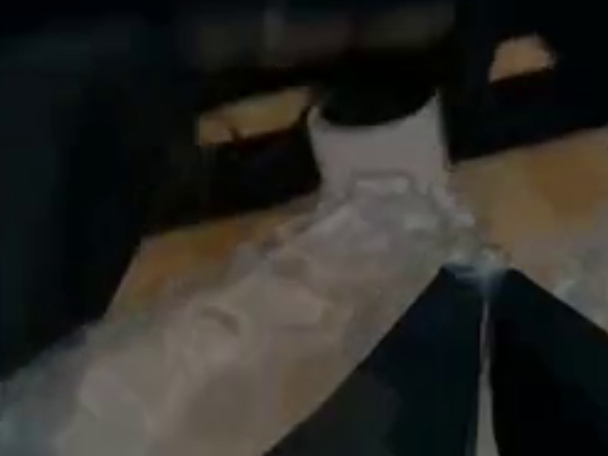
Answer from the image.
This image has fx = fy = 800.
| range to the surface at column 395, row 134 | 17.0 inches |
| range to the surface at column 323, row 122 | 18.1 inches |
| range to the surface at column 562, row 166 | 19.5 inches |
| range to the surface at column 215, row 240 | 20.7 inches |
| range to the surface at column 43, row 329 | 5.4 inches |
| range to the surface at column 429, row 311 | 3.5 inches |
